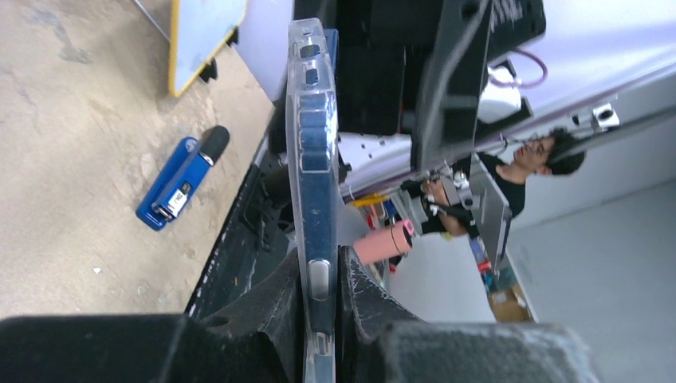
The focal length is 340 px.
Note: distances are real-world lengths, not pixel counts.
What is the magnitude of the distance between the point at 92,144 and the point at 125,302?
15.7cm

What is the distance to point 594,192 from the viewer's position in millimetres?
2992

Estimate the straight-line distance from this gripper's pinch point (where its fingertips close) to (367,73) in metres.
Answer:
0.106

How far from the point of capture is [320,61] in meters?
0.090

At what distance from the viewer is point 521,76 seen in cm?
73.0

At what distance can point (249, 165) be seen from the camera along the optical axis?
23.02 inches

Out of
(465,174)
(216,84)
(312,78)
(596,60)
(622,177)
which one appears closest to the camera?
(312,78)

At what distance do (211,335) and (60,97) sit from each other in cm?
39.4

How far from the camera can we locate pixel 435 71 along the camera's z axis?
13.6 cm

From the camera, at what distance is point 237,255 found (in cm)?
46.5

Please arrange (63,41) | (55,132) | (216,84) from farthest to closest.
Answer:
(216,84) > (63,41) > (55,132)

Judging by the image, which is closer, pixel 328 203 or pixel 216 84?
pixel 328 203

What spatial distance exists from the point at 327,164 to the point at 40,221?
0.309 meters

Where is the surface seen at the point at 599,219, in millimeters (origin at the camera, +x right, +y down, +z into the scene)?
(2281, 215, 3012)

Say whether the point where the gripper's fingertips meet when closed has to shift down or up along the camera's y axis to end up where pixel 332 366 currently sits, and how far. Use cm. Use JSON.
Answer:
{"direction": "down", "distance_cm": 2.9}

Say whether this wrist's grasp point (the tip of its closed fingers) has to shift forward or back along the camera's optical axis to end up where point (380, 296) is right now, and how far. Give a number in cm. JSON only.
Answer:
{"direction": "back", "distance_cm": 6.0}

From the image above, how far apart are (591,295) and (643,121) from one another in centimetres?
257.8

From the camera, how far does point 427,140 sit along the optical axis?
0.407 feet

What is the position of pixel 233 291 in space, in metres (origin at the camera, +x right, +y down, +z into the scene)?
(-0.139, 0.122, 0.433)

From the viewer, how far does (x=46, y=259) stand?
26.6 cm

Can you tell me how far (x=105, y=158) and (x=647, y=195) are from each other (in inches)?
152.36

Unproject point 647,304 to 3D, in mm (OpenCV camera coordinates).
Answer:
(2272, 816, 2530)

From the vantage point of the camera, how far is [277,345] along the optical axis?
6.4 cm

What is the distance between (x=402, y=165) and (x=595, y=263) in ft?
9.418

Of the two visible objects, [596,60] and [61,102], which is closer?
[61,102]

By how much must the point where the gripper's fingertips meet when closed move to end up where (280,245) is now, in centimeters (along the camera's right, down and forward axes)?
(-9.6, 5.8, 41.7)

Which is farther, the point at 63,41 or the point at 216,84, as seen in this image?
the point at 216,84
